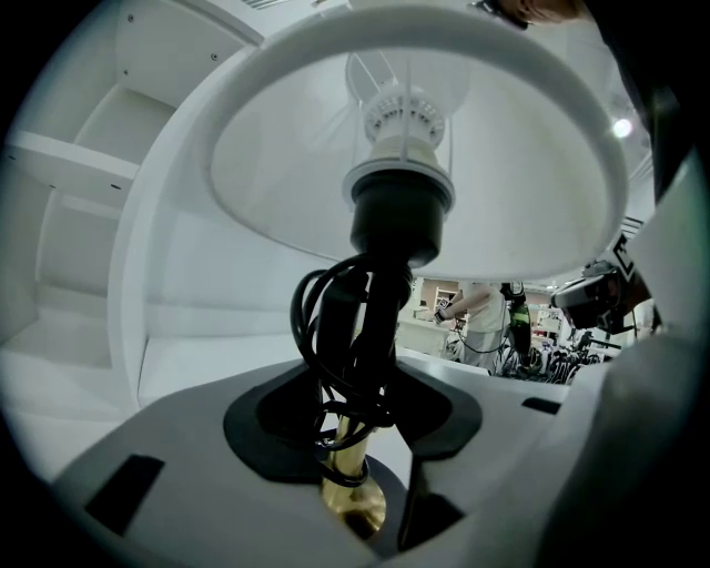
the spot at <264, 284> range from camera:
17.3 inches.
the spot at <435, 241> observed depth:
3.2 inches.
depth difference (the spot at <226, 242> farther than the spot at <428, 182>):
10.1 inches.
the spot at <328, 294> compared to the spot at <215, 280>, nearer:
The spot at <328, 294>.
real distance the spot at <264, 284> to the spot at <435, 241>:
18.4 inches.
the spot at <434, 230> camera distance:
3.2 inches.
